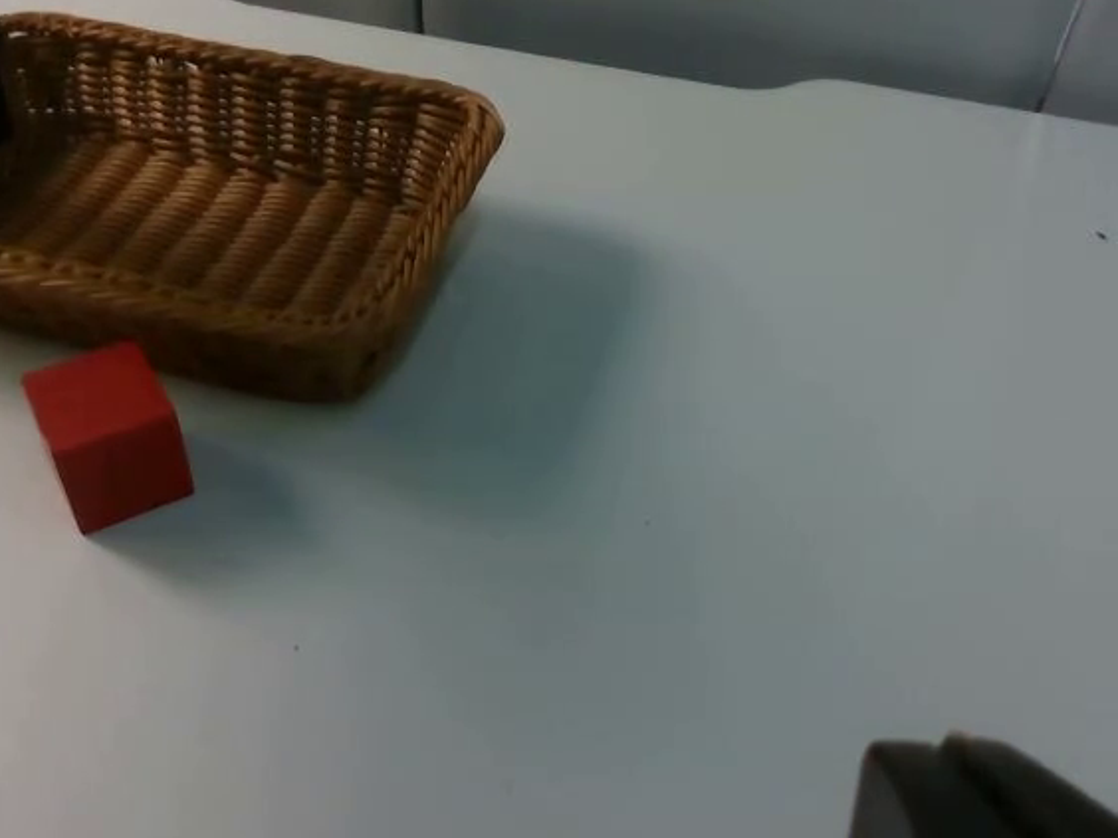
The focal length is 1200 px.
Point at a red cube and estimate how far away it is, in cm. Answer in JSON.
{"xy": [108, 420], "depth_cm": 46.6}
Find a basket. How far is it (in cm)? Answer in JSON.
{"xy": [234, 209], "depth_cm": 64.0}
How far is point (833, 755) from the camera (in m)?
0.436
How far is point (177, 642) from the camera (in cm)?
46.3
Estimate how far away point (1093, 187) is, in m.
0.675
